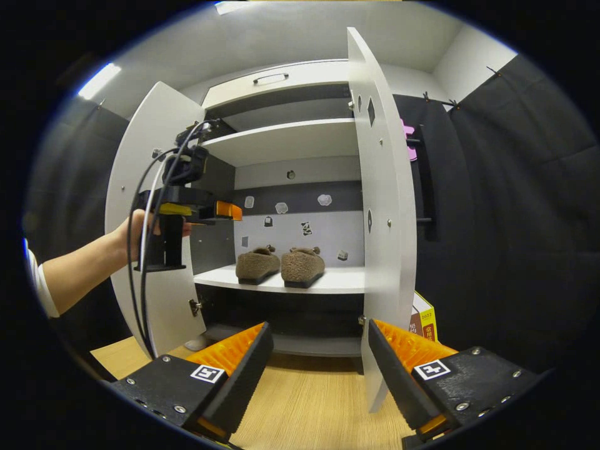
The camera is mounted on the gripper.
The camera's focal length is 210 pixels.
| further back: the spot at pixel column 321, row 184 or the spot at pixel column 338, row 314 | spot at pixel column 321, row 184 |
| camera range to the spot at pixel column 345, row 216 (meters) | 0.71 |
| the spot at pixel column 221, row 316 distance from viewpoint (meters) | 0.59 |
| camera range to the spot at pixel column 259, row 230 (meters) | 0.78 |
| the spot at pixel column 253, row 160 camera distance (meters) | 0.73 |
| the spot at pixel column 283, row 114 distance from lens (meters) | 0.62 |
